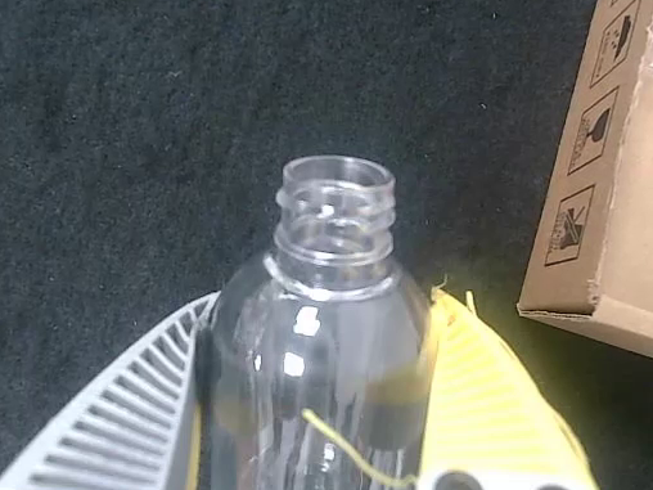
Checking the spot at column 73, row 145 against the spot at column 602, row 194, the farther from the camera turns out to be the spot at column 73, row 145.
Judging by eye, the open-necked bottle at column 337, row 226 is 10 cm from the camera.
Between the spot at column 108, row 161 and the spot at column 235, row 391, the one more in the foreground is the spot at column 235, row 391.
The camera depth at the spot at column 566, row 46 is 21 cm.
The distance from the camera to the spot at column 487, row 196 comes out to 20 cm.
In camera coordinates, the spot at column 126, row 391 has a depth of 10 cm.
